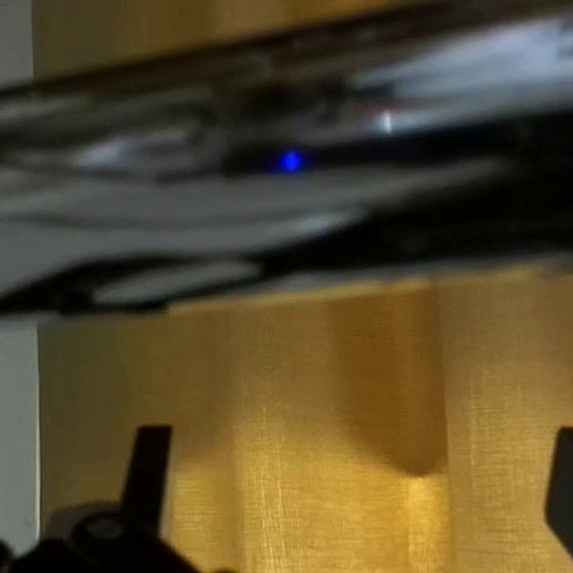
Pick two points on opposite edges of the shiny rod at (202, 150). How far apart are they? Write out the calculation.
True size ≈ 2.3 cm
Opposite edges: (192, 54), (217, 294)
Apparent size = sqrt((217 - 192)^2 + (294 - 54)^2) = 241 px
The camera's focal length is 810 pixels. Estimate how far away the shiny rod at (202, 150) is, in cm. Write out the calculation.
Distance = focal length * true size / apparent size = 810 * 2.3 / 241 = 7.7 cm
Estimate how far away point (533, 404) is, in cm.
75.7
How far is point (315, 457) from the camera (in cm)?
86.5
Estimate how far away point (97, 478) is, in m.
0.969
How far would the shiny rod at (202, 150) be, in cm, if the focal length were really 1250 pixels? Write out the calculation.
Distance = focal length * true size / apparent size = 1250 * 2.3 / 241 = 11.9 cm
